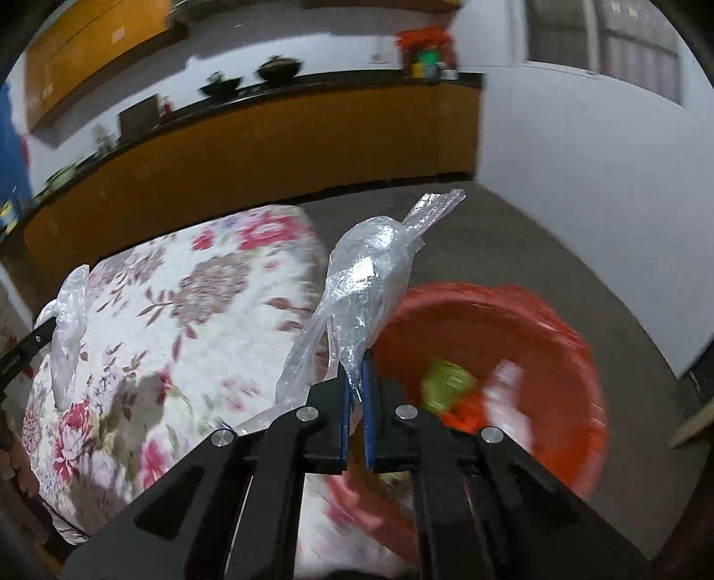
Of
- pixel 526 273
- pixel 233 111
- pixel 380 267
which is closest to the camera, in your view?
pixel 380 267

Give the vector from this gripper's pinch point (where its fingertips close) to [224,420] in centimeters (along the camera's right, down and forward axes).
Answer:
(-11.9, 8.1, 7.6)

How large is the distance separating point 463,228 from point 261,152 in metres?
1.26

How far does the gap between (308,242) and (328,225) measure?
3.533 feet

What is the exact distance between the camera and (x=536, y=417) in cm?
25.0

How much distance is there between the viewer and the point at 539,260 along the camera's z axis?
113.7 centimetres

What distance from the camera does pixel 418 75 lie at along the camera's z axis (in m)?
1.55

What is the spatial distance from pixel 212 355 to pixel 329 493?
0.611 feet

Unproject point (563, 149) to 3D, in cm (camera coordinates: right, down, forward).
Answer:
(110.5, -74.8, 99.8)

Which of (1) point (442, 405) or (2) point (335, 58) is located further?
(2) point (335, 58)

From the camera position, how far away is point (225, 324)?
29.6 cm

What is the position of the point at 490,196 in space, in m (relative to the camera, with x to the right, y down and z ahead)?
(0.938, -0.650, 1.679)

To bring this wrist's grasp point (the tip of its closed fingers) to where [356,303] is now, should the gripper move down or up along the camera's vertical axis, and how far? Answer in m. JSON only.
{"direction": "up", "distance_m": 0.031}

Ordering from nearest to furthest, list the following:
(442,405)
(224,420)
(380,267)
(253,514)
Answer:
(253,514), (380,267), (224,420), (442,405)

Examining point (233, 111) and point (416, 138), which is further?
point (416, 138)

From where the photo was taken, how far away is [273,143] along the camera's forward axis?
4.695 ft

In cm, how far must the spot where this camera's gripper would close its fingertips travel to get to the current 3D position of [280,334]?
17.0

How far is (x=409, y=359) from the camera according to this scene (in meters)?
0.32

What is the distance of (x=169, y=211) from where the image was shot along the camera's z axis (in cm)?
148.0

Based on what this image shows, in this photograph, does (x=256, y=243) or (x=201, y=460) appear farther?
(x=256, y=243)

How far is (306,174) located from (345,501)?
173.9 centimetres

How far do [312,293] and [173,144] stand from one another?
164.1 cm

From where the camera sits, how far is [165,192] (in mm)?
1394

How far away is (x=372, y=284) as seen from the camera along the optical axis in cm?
11.5

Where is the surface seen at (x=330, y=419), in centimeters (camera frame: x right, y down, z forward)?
(-0.8, 4.0, 7.8)

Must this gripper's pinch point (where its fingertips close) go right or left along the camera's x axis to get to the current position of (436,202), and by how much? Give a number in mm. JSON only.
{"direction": "right", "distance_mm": 40}

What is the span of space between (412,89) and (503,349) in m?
1.72
